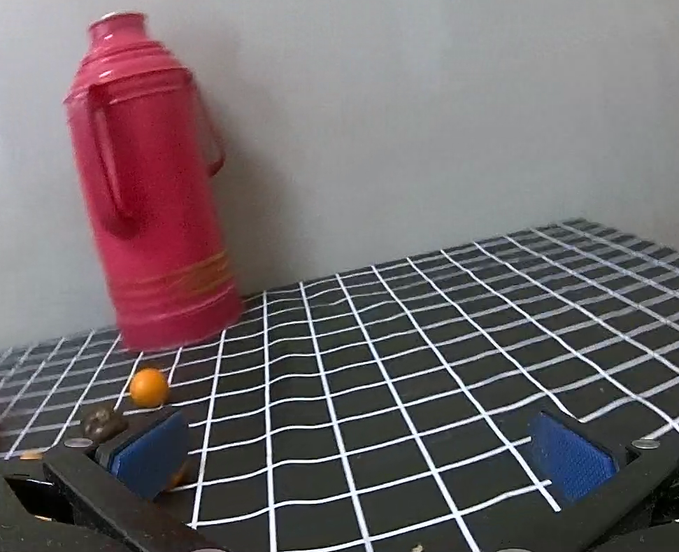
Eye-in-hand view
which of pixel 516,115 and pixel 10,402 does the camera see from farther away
pixel 516,115

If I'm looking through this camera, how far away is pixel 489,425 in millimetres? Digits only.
307

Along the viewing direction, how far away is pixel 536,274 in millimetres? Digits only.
541

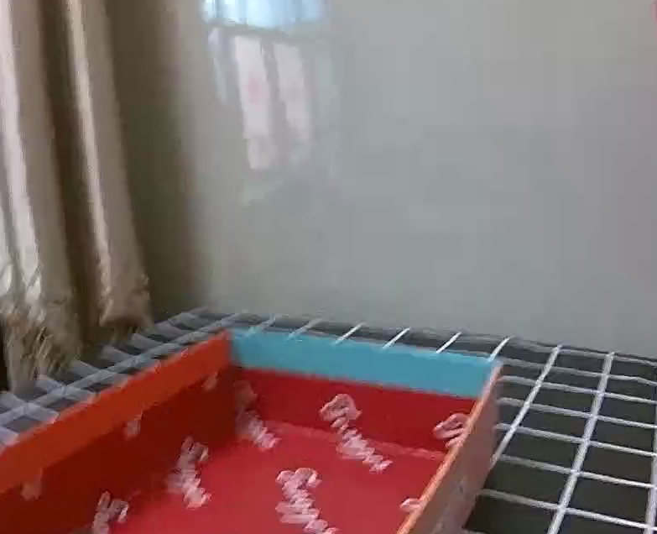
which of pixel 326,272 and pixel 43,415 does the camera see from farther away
pixel 326,272

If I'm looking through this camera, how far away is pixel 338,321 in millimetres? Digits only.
607

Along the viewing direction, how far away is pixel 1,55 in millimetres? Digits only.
611

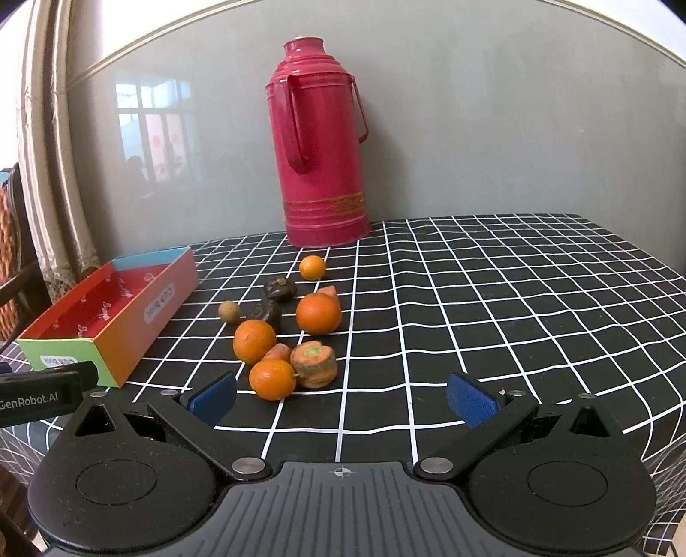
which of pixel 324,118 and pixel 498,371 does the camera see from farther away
pixel 324,118

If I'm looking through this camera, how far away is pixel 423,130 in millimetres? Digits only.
554

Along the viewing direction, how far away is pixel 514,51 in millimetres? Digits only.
448

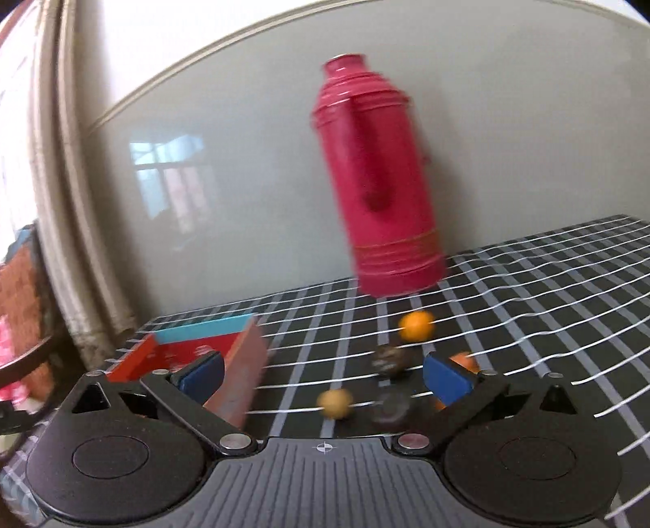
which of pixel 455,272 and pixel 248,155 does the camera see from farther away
pixel 248,155

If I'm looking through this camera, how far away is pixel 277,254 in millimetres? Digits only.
590

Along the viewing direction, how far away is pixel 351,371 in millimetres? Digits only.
294

